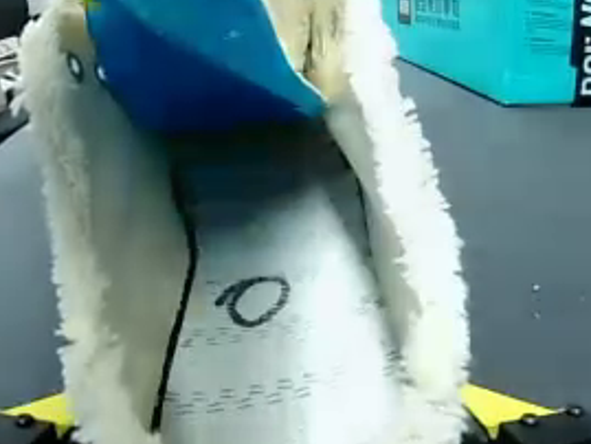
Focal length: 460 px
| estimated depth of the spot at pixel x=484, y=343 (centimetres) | 13 |
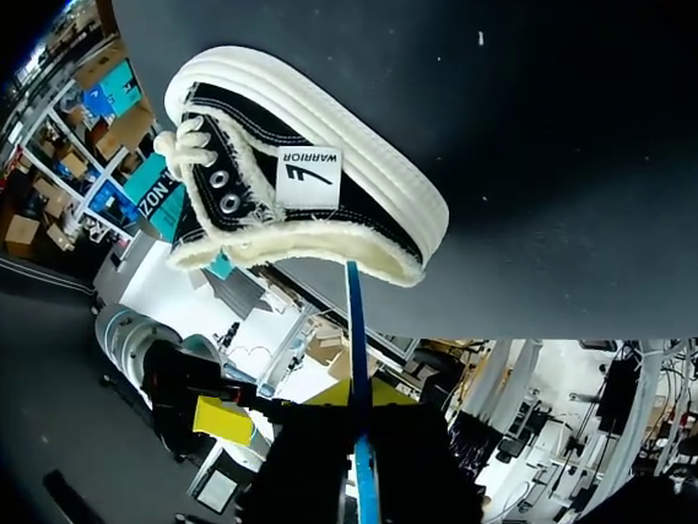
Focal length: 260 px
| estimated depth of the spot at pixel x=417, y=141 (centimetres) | 13 |
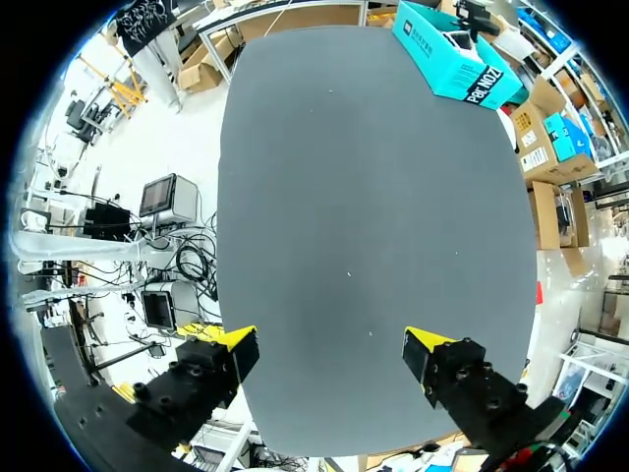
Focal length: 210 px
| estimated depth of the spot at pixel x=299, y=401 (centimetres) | 31 |
